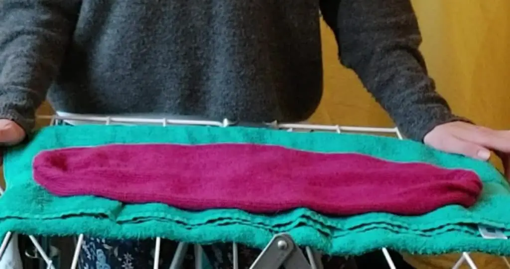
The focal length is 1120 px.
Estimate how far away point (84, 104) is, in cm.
190.7
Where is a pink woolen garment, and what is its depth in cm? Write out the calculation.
Location: (253, 180)
Opposite edges: (33, 165), (480, 189)
Apparent span = sqrt((480 - 33)**2 + (189 - 165)**2) = 448 px
Actual span ~ 57.0 cm
Depth = focal length * actual span / apparent span = 1120 * 57.0 / 448 = 142.5 cm
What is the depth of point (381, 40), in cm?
188.3
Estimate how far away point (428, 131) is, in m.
1.71
